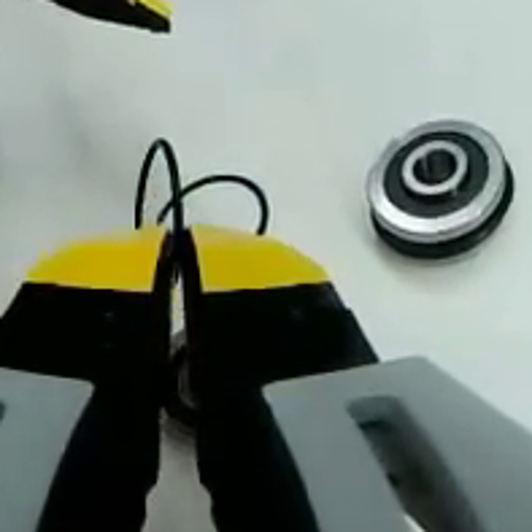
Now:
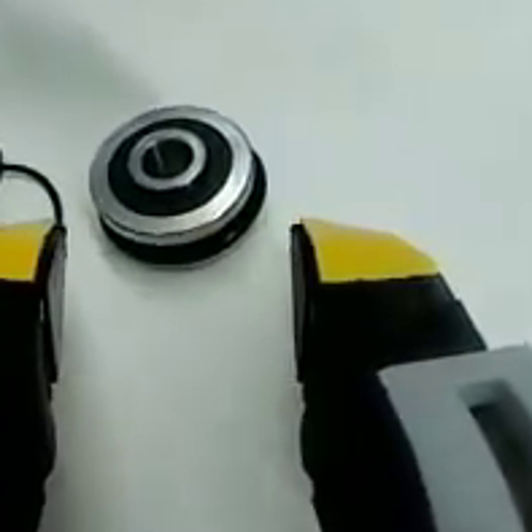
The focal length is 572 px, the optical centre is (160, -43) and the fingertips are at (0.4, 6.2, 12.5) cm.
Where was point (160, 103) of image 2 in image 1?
[401, 123]
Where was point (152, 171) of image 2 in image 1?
[422, 178]
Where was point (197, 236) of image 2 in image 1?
[460, 233]
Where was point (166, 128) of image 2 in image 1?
[432, 140]
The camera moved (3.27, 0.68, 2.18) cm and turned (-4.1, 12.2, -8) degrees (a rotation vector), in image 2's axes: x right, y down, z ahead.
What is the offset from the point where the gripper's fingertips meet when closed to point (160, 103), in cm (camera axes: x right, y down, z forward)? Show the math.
Same point in image 1: (401, 123)
Lens distortion: too large to triangulate
Estimated depth: about 17.7 cm
Right of the camera = (x - centre x) * depth / focal length = (160 - 160) * 17.7 / 572 = 0.0 cm
Down from the camera = (y - centre y) * depth / focal length = (103 - (-43)) * 17.7 / 572 = 4.5 cm
From the fingertips = (right, down, depth) - fingertips = (0.0, 4.5, 17.7) - (0.4, 6.2, 12.5) = (-0.4, -1.7, 5.2) cm
Would the fingertips close on that exact spot? no
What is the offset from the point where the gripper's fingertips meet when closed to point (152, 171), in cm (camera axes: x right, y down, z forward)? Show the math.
Same point in image 1: (422, 178)
Lens distortion: too large to triangulate
Estimated depth: about 13.2 cm
Right of the camera: about -0.2 cm
Down from the camera: about 5.2 cm
From the fingertips = (right, down, depth) - fingertips = (-0.2, 5.2, 13.2) - (0.4, 6.2, 12.5) = (-0.6, -1.0, 0.7) cm
Would the fingertips close on that exact spot? maybe
